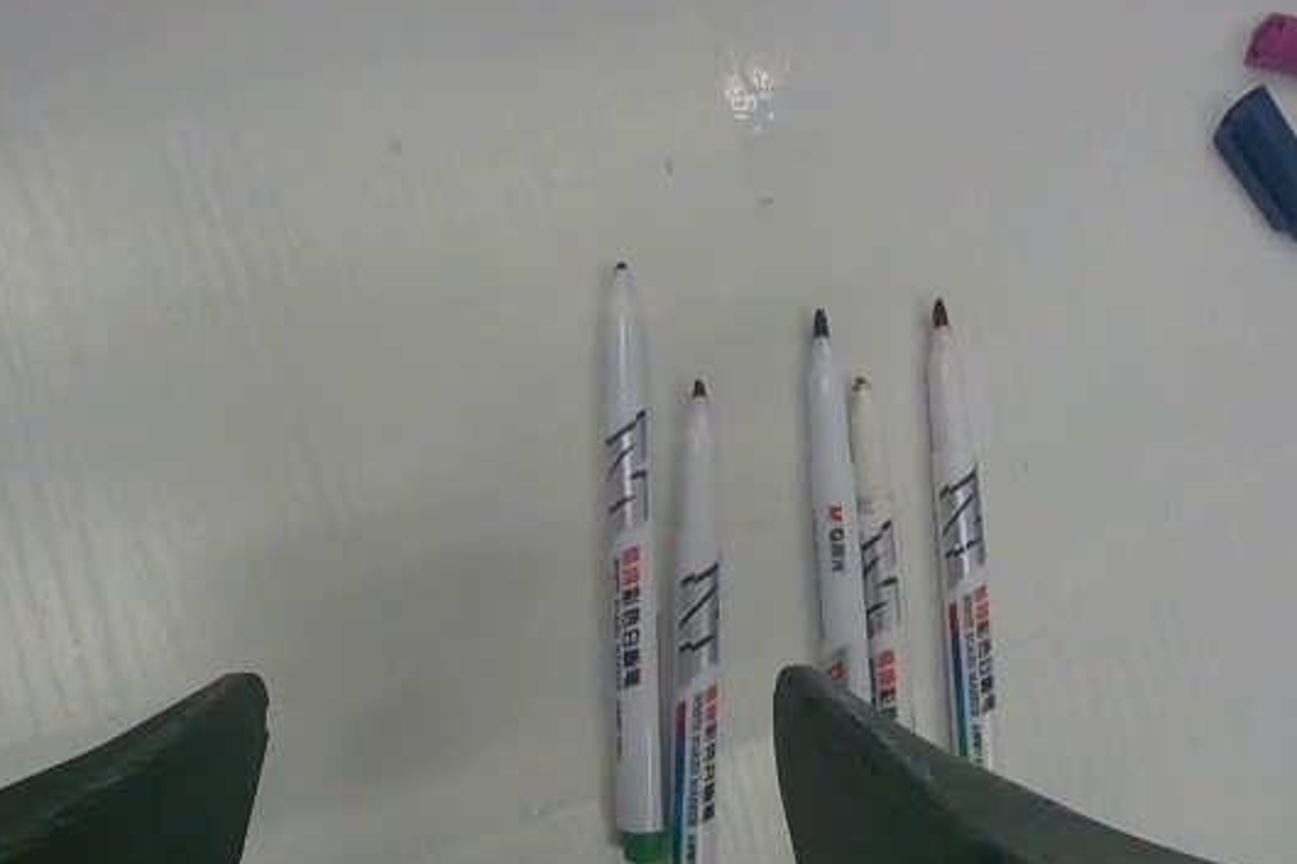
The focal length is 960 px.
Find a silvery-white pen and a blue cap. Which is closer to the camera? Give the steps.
Silvery-white pen: at (625, 380), depth ≈ 20.9 cm
Blue cap: at (1256, 140), depth ≈ 23.9 cm
Depths: 20.9 < 23.9
Answer: silvery-white pen
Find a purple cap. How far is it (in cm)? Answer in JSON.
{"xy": [1295, 45], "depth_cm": 24.0}
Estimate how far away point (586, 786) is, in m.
0.209
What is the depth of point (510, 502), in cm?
20.6
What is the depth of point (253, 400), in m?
0.195
